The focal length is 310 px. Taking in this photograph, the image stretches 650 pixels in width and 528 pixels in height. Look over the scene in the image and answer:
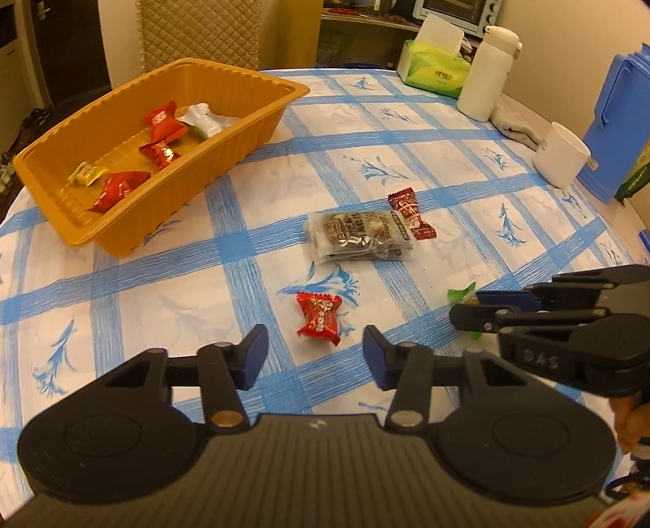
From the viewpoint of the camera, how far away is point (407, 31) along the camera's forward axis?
1.04 m

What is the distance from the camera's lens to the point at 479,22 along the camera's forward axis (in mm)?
900

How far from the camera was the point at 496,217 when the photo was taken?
307 millimetres

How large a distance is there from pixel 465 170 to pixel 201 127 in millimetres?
324

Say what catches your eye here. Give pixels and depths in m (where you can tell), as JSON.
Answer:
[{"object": "white bottle", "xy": [485, 74], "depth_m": 0.397}, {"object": "red candy", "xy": [319, 313], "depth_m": 0.193}, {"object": "table", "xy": [407, 131], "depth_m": 0.386}, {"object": "orange tray", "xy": [251, 127]}, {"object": "dark snack packet", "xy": [358, 236], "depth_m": 0.232}]

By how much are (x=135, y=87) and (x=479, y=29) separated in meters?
1.39

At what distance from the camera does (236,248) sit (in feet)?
0.77

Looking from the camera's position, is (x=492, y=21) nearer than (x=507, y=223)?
No

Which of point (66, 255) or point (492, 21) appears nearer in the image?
point (66, 255)

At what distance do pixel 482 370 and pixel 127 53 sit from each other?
1400 mm

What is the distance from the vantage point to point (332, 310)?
200 mm

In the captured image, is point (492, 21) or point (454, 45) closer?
point (454, 45)

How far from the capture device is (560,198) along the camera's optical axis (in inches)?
14.56

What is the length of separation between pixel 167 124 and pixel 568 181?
0.58 meters

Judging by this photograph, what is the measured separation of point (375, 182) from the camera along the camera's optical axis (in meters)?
0.31

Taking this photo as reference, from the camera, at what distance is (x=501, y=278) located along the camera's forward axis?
0.844 feet

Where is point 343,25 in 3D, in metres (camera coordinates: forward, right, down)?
(1.056, 0.091, -1.052)

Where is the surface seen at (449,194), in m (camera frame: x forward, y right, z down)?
(0.316, 0.139, -0.076)
